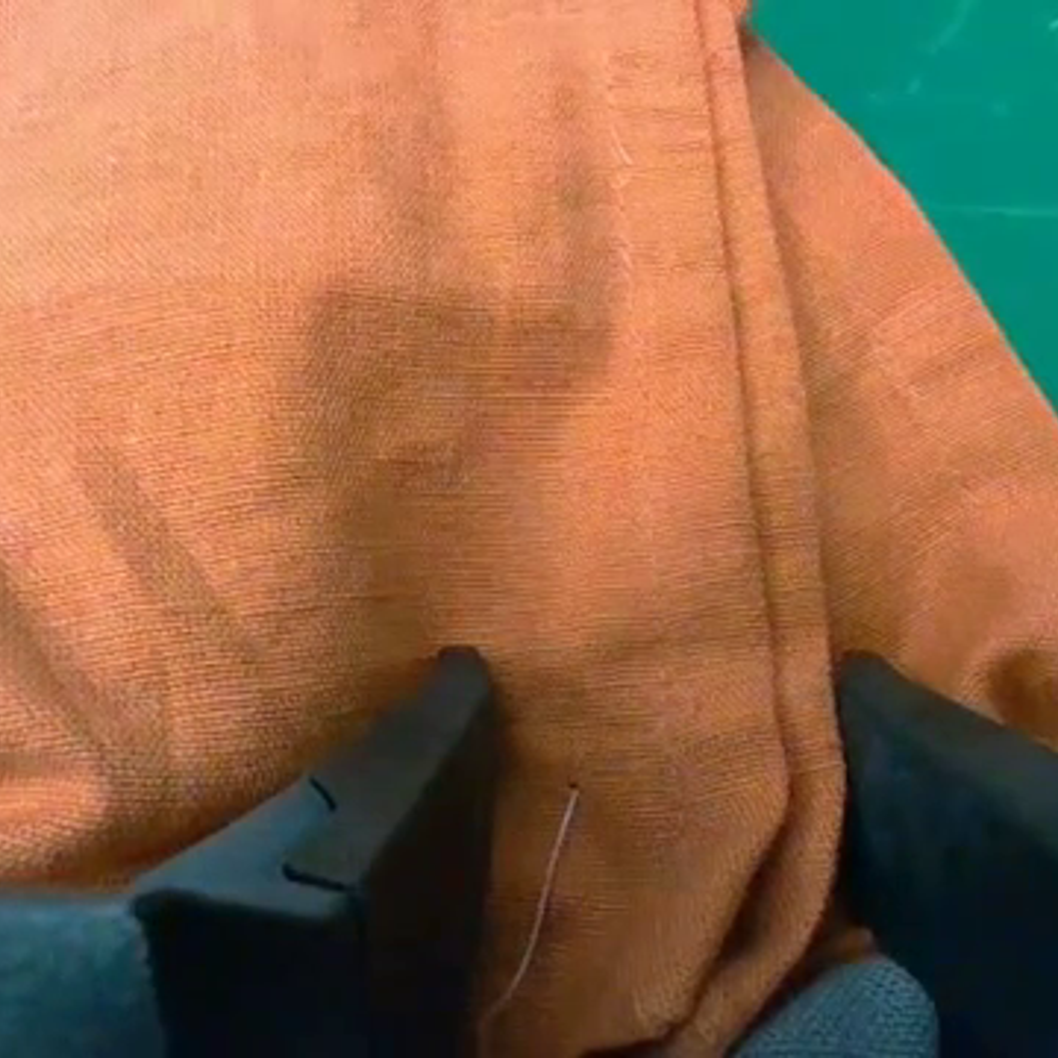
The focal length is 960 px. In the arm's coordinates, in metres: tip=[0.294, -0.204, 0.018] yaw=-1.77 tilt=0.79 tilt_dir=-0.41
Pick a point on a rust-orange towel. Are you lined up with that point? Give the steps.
Rust-orange towel: at (207, 383)
Spot straight below the gripper: (655, 705)
Gap right in the image: about -0.052 m
Gap up in the image: about 0.030 m
Image right, in the arm's axes = (cos(yaw), sin(yaw)) = (cos(-1.77), sin(-1.77)) = (-0.198, -0.980)
Image up, in the arm's axes = (-sin(yaw), cos(yaw)) = (0.980, -0.198)
Move = gap right * image right + gap up * image up = -0.052 * (-0.198, -0.980) + 0.030 * (0.980, -0.198) = (0.040, 0.045) m
Goal = tip + move = (0.294, -0.204) + (0.040, 0.045) = (0.334, -0.159) m
Distance to move = sqrt(0.040^2 + 0.045^2) = 0.060 m
Lined up (within 0.02 m)? 0.060 >= 0.02, so no
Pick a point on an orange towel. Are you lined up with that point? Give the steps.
Orange towel: at (750, 883)
Spot straight below the gripper: (655, 705)
Gap right in the image: about 0.010 m
Gap up in the image: about -0.019 m
Image right, in the arm's axes = (cos(yaw), sin(yaw)) = (cos(-1.77), sin(-1.77)) = (-0.198, -0.980)
Image up, in the arm's axes = (-sin(yaw), cos(yaw)) = (0.980, -0.198)
Move = gap right * image right + gap up * image up = 0.010 * (-0.198, -0.980) + (-0.019) * (0.980, -0.198) = (-0.021, -0.006) m
Goal = tip + move = (0.294, -0.204) + (-0.021, -0.006) = (0.273, -0.210) m
Distance to move = sqrt((-0.021)^2 + (-0.006)^2) = 0.022 m
Lined up (within 0.02 m)? 0.022 >= 0.02, so no
